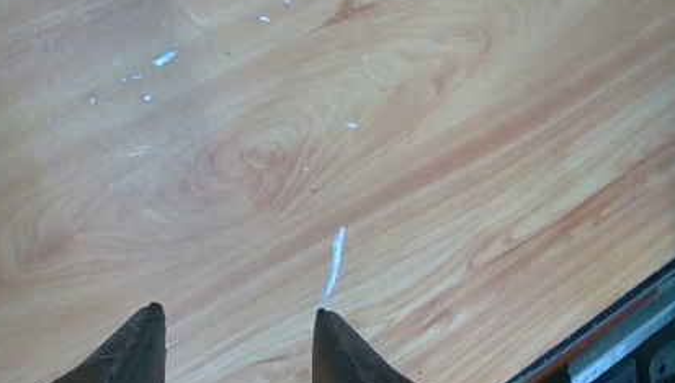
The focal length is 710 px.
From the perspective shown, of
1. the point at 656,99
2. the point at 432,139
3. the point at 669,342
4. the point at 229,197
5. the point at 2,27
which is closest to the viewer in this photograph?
the point at 2,27

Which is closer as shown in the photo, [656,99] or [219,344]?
[219,344]

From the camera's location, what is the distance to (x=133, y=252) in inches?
9.13

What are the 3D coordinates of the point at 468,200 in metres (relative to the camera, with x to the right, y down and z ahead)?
(0.056, 0.004, 0.318)

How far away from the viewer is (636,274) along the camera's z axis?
40.3 centimetres

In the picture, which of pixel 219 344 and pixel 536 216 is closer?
pixel 219 344

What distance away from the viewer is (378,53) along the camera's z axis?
0.899 ft

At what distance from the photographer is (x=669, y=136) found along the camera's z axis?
15.38 inches

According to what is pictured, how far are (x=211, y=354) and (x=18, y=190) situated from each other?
9.5cm

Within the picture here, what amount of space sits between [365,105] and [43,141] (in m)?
0.12

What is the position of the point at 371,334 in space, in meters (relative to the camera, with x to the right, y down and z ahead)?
(0.014, 0.061, 0.302)

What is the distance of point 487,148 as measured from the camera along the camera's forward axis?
318mm

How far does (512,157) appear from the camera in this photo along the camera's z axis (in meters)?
0.33

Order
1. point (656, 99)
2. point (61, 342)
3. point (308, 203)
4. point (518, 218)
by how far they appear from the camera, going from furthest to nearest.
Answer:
point (656, 99)
point (518, 218)
point (308, 203)
point (61, 342)

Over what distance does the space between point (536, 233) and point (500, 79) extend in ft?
0.26

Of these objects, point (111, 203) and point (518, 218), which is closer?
point (111, 203)

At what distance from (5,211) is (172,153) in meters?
0.06

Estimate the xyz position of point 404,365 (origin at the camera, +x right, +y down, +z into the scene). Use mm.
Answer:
(29, 78, 318)

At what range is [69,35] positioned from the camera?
0.679 ft

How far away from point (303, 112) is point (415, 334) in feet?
0.39

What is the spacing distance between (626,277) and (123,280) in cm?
28.1

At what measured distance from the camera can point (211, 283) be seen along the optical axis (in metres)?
0.25

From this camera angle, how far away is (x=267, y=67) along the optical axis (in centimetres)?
24.8
